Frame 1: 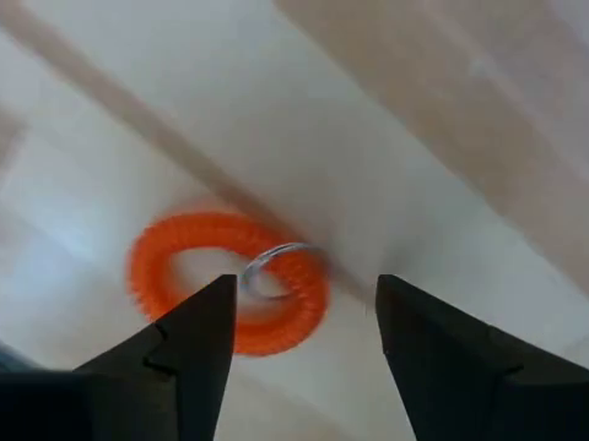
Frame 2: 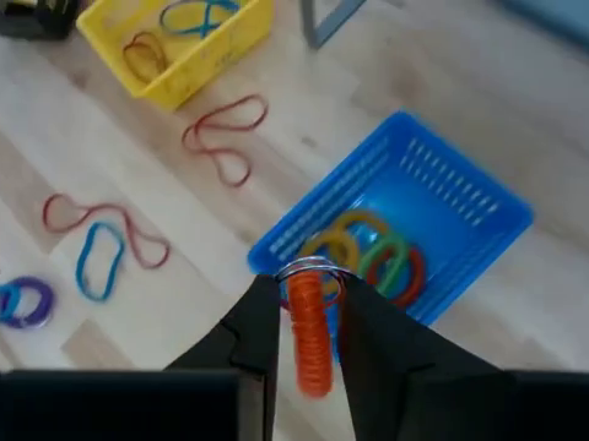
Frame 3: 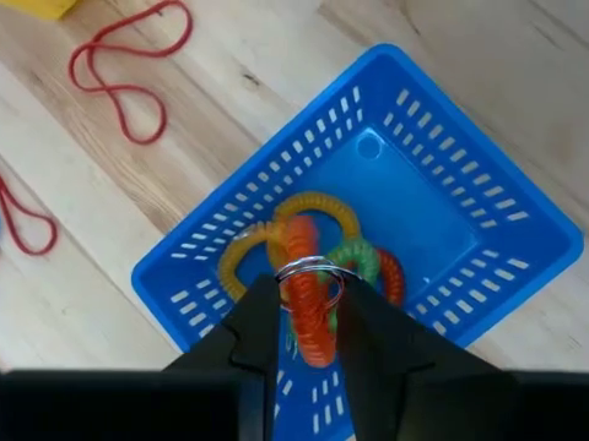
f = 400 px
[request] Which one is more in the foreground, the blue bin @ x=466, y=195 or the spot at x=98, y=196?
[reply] blue bin @ x=466, y=195
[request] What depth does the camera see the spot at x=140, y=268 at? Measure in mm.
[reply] 174
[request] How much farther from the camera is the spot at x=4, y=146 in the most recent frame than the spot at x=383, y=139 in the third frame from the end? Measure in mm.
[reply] 152
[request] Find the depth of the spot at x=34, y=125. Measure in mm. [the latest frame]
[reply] 247
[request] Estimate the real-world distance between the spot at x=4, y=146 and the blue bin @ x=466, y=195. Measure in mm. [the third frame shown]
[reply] 281
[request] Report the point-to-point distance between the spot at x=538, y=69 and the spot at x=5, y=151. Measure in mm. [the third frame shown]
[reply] 319
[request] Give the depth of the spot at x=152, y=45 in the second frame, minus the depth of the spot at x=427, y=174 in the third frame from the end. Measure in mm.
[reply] 291
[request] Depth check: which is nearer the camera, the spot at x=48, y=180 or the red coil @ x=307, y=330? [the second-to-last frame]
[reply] red coil @ x=307, y=330
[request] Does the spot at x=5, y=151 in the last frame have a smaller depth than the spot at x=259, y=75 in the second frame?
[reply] Yes.
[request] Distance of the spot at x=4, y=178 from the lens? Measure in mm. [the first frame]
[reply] 104
